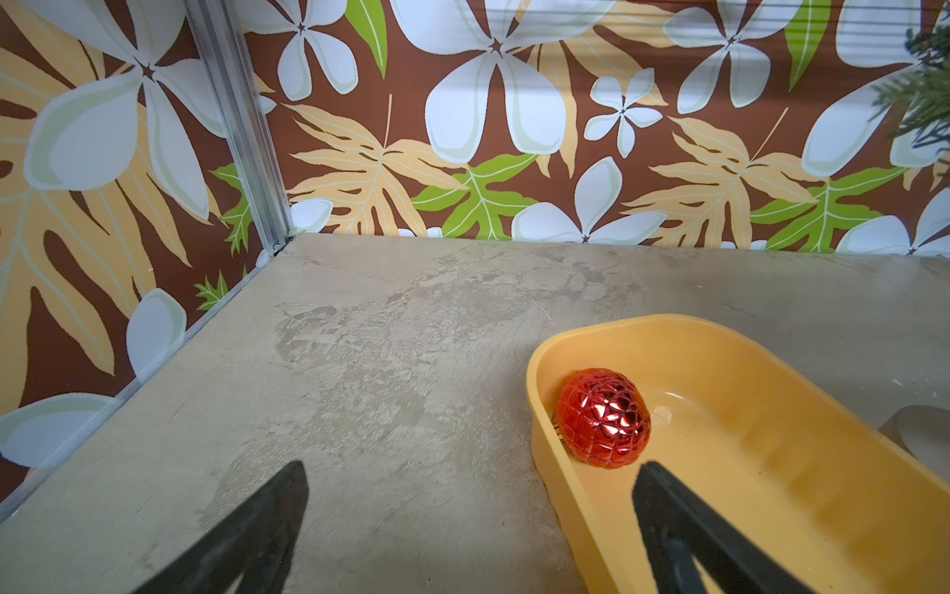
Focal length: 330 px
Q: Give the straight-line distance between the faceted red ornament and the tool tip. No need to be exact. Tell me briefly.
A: The gap is 0.13 m.
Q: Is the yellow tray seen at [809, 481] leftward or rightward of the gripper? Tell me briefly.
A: I'm going with right.
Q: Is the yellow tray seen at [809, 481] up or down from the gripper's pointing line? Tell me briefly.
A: It's down.
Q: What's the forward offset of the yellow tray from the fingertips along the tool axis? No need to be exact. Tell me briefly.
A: 0.06 m more.
